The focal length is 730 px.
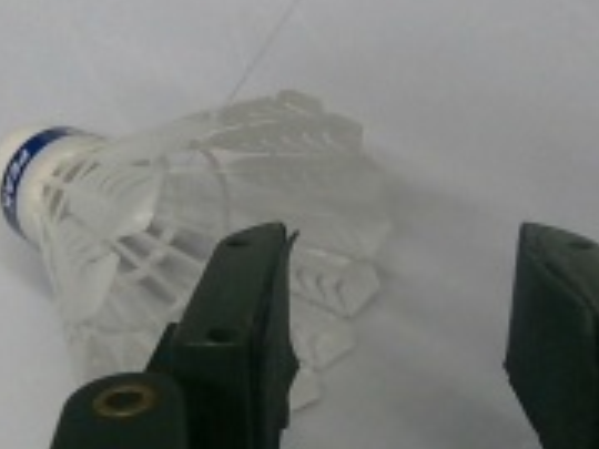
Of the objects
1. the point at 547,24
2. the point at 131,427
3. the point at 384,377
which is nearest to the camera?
the point at 131,427

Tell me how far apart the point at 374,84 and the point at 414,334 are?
0.194ft

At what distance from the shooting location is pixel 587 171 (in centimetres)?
14.6

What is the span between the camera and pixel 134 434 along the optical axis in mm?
67

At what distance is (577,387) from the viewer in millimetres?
77

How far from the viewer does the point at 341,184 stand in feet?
0.496

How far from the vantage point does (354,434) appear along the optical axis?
0.134 m

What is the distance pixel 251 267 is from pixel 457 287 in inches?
2.47

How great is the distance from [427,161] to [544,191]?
0.98 inches

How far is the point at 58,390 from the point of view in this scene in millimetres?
151

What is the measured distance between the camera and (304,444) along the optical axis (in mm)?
135

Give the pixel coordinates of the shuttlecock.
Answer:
(178, 211)

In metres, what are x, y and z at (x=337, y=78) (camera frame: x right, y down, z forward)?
(0.009, -0.033, 0.168)

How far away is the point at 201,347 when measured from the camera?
0.242ft

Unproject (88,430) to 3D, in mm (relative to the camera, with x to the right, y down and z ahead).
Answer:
(-19, 19, 67)

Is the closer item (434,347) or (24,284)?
(434,347)

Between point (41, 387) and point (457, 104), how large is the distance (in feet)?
0.350

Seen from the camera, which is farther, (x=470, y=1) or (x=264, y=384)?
(x=470, y=1)
